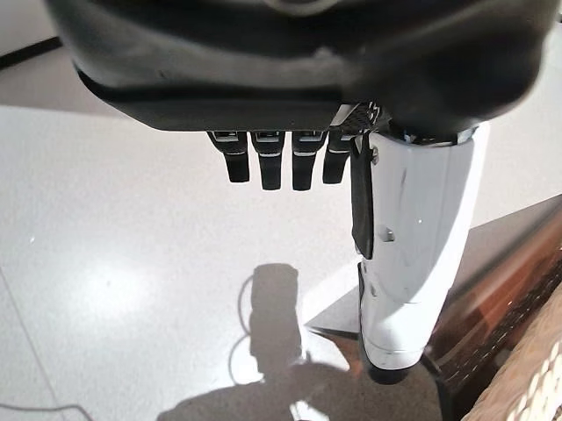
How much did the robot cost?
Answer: The photo can't tell me that.
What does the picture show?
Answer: It shows black and white robot parts above a pale, shiny surface with a dark shadow on it, and something brown at the right.
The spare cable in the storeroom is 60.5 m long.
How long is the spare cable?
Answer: 60.5 m
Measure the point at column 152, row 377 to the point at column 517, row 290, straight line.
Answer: Approx. 54.7 cm.
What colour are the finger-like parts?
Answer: The finger-like parts are black.
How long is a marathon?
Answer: About 42.2 km
